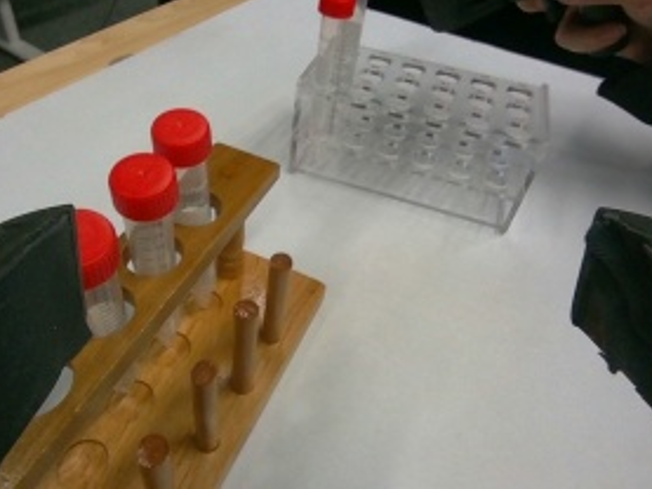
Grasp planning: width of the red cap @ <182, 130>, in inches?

0.8

